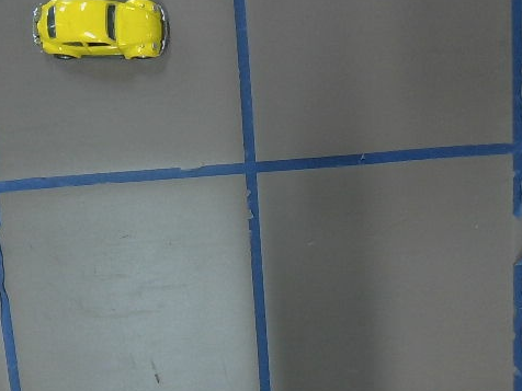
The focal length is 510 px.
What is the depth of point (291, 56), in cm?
45.2
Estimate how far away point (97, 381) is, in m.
0.492
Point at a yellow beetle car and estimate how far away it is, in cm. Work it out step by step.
Position in the image: (100, 27)
Opposite edges: (33, 29), (166, 29)
Size in pixels = 166 - 33 = 133 px
Physical size ≈ 11.2 cm
Distance from the camera = focal length · physical size / size in pixels = 510 · 11.2 / 133 = 42.9 cm
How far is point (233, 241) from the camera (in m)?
0.473
